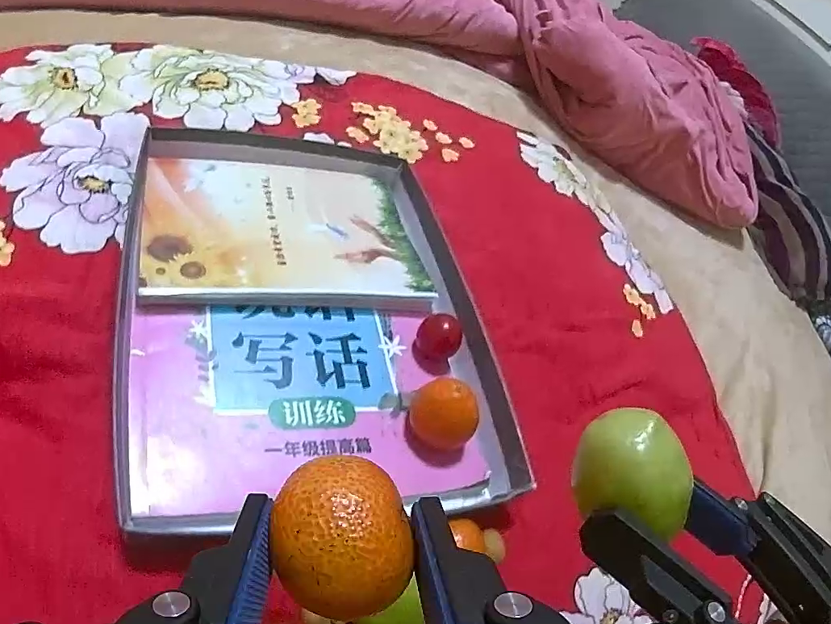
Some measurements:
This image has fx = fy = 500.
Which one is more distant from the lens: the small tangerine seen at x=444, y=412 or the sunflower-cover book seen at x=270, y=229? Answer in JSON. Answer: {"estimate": "sunflower-cover book"}
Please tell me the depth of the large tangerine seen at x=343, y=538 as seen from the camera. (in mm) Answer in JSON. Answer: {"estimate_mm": 98}
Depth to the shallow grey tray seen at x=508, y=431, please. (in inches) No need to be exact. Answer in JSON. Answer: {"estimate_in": 12}
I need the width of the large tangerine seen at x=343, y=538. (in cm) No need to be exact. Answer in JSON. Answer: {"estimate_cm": 3}
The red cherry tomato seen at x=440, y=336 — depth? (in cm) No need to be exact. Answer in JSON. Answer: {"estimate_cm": 32}
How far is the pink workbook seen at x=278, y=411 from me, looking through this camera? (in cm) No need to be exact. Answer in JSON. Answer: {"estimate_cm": 28}
